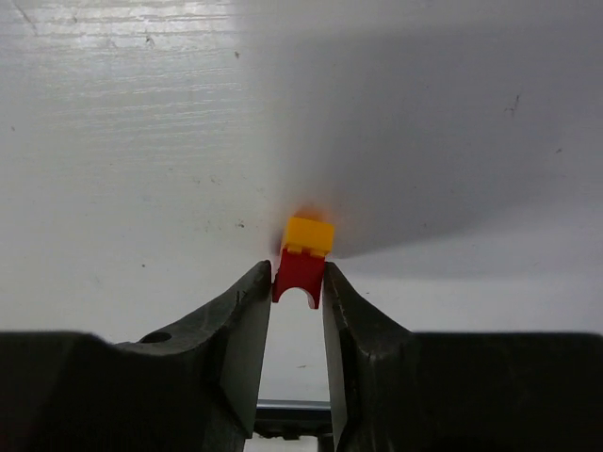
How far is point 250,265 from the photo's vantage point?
161 millimetres

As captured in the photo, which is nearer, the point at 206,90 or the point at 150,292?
the point at 206,90

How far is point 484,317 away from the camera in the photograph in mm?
191

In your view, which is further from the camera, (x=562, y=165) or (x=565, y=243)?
(x=565, y=243)

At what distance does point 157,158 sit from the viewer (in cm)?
11.6

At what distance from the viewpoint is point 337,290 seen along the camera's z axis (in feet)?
0.359

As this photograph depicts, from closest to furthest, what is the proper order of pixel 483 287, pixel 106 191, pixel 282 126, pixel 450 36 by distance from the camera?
pixel 450 36
pixel 282 126
pixel 106 191
pixel 483 287

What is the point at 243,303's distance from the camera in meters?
0.099

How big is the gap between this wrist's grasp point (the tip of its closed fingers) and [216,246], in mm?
34

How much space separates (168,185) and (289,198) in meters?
0.041

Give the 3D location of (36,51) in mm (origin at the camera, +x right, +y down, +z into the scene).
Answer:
(-67, -43, 90)

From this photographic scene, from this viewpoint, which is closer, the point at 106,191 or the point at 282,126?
the point at 282,126

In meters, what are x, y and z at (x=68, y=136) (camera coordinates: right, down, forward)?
(-0.073, -0.026, 0.110)

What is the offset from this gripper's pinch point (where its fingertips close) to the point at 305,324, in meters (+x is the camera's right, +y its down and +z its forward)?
(0.003, 0.037, 0.056)

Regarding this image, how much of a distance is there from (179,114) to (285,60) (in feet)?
0.113

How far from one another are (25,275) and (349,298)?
0.165m

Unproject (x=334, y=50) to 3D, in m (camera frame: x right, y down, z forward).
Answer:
(0.006, -0.041, 0.087)

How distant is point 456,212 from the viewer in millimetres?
129

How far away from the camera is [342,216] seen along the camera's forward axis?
134 mm

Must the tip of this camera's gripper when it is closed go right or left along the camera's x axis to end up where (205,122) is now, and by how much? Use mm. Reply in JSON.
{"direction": "left", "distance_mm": 24}

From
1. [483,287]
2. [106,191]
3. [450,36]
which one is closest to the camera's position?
[450,36]

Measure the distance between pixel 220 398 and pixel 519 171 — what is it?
0.345 feet

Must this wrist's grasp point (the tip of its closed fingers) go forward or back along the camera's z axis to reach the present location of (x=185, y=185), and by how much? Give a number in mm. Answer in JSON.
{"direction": "back", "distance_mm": 25}

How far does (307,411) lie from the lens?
349 mm

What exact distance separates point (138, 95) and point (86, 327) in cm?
18.2

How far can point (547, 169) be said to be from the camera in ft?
0.370

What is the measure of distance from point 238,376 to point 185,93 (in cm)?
7.3
